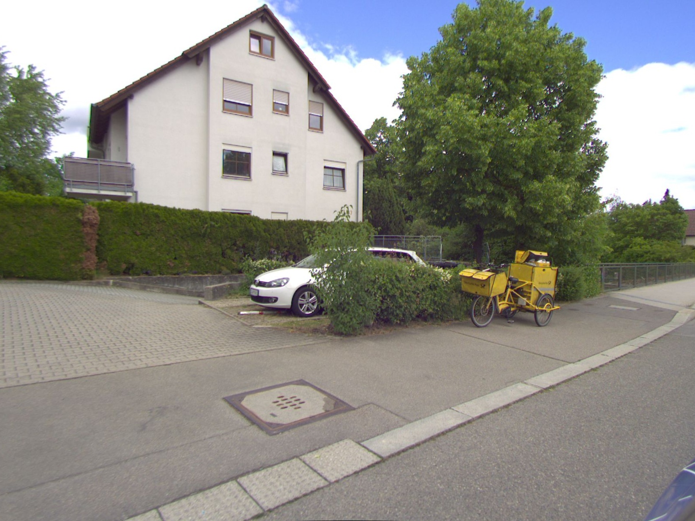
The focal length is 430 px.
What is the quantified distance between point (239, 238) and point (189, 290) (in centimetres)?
261

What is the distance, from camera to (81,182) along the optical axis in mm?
15533

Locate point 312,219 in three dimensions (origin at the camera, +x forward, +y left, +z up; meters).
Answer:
(21.05, 1.72, 1.92)

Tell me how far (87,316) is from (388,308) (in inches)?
210

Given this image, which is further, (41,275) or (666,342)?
(41,275)

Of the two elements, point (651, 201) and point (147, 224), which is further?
point (651, 201)

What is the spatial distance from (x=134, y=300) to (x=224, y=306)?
2.38 meters

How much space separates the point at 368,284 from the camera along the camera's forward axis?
6.95 meters

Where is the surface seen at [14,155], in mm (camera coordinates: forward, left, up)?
(38047, 29293, 8900)

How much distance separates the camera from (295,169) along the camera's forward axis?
2010 cm

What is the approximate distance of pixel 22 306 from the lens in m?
8.35

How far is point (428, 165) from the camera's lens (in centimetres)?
1033

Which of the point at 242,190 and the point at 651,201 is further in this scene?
the point at 651,201

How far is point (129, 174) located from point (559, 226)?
1512 centimetres

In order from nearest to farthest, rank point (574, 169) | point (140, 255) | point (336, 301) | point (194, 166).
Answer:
point (336, 301), point (574, 169), point (140, 255), point (194, 166)

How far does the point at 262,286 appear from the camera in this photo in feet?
29.6

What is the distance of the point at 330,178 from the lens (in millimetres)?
21917

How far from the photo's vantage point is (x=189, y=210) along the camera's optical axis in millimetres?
15622

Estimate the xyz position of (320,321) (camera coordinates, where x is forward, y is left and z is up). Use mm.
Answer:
(7667, 479, -1051)

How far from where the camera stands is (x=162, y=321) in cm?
774

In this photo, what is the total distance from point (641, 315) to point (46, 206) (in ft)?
54.5

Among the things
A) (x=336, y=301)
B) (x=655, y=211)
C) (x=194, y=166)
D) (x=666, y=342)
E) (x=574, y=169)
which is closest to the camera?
(x=336, y=301)

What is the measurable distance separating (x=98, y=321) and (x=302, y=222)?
11033 millimetres
